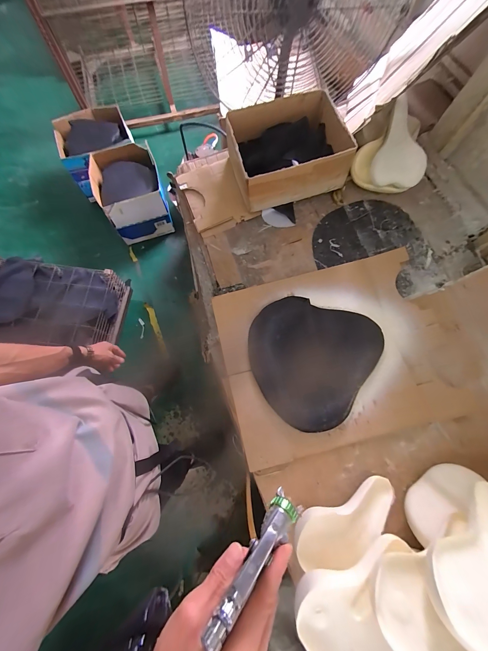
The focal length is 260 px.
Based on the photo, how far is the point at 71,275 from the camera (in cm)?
132.7

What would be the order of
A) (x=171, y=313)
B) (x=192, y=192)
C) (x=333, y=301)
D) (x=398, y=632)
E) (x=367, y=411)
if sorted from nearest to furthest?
(x=398, y=632) < (x=367, y=411) < (x=333, y=301) < (x=192, y=192) < (x=171, y=313)

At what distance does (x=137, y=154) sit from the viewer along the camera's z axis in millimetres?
1603

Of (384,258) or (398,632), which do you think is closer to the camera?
(398,632)

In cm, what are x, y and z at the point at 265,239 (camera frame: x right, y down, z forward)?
(6.8, -28.3, 82.6)

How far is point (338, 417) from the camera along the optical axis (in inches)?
25.87

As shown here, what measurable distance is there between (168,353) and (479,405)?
1375mm

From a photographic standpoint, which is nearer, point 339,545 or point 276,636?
point 339,545

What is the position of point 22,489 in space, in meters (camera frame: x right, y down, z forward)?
(-0.223, 0.164, 0.255)

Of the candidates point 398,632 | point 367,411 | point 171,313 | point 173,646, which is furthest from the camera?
point 171,313

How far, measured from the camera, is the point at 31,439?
29.6cm

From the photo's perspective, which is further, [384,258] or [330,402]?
[384,258]

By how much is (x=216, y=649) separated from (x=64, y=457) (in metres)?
0.26

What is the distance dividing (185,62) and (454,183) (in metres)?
2.12

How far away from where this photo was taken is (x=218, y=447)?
139.5 centimetres

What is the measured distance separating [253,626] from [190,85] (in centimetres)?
278.4

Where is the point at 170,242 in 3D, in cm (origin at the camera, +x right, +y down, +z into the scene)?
(-51.2, -57.9, 174.7)

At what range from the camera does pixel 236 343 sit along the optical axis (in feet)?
2.50

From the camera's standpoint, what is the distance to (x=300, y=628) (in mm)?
491

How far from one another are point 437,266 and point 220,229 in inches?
27.12

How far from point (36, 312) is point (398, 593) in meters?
1.62

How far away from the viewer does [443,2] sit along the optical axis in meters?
0.75

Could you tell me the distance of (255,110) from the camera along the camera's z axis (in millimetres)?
788
